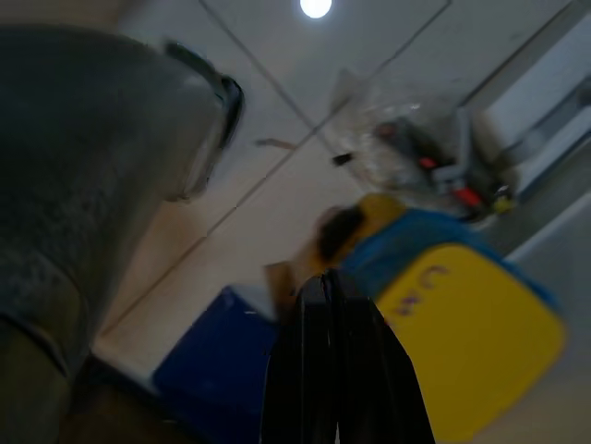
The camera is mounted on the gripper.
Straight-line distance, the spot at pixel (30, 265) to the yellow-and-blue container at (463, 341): forty-five centimetres.
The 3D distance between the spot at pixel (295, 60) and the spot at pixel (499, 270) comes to forty-two centimetres.
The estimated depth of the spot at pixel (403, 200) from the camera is sixty-five centimetres.
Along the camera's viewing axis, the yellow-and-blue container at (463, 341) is forty-five centimetres out.
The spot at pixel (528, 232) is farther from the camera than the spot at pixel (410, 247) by twenty-one centimetres.
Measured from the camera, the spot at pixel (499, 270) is forty-two centimetres away.
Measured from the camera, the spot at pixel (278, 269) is seventy-three centimetres away.
